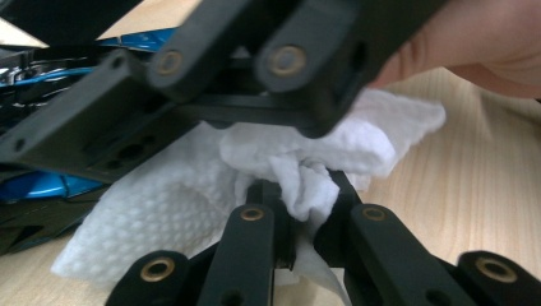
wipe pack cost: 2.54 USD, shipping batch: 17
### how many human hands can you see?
There is one hand visible, at the upper right.

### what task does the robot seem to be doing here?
It seems to be gripping or picking up a crumpled white tissue from a wooden surface.

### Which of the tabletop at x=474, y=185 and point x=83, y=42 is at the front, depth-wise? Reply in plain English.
Comparing the tabletop at x=474, y=185 with point x=83, y=42, the nearer to the camera is point x=83, y=42.

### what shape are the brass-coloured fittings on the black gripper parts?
They're round, like small rings.

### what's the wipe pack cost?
The wipe pack cost is 2.54 USD.

